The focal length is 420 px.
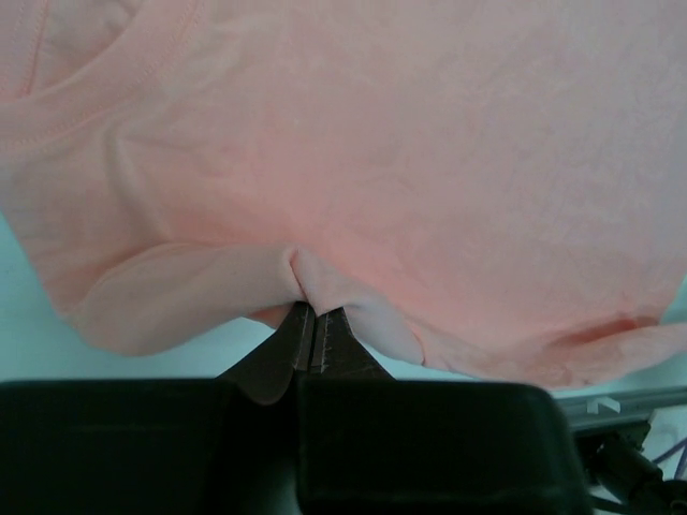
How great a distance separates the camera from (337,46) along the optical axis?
0.234m

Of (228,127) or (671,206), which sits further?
(671,206)

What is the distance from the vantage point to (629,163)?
1.217ft

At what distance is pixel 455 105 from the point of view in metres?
0.278

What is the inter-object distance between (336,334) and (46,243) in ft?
0.600

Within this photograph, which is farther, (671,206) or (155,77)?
(671,206)

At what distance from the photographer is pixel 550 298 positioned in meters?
0.395

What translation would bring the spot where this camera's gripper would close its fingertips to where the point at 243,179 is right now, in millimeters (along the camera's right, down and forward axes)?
(-48, -64, 93)

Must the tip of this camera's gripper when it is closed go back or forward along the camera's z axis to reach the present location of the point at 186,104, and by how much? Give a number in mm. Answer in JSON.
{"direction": "forward", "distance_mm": 65}

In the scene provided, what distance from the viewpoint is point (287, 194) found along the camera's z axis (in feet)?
0.838

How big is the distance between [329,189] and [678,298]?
485 mm

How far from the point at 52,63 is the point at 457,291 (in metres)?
0.298

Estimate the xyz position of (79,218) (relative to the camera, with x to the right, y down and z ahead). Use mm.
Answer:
(-130, -22, 213)

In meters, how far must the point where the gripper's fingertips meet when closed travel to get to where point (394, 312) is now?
0.169

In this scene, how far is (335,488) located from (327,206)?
245 millimetres

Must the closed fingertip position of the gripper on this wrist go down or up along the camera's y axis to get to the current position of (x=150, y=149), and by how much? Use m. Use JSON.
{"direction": "up", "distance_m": 0.074}

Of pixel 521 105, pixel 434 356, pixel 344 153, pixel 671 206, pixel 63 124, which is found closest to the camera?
pixel 63 124

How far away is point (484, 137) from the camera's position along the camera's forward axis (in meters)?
0.297

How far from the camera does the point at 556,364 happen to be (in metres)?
0.414

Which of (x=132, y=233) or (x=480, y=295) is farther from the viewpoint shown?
(x=480, y=295)

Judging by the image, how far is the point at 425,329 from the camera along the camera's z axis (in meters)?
0.341

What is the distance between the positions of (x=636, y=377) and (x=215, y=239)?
0.557 meters

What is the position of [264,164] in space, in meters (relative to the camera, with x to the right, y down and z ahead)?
(-0.041, -0.056, 0.244)

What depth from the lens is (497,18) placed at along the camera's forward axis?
26.7 centimetres

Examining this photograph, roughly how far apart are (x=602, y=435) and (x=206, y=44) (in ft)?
2.062

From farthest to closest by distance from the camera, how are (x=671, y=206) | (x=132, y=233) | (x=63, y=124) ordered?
(x=671, y=206) > (x=132, y=233) > (x=63, y=124)

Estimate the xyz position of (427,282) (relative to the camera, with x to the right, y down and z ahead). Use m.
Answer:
(0.071, 0.016, 0.326)
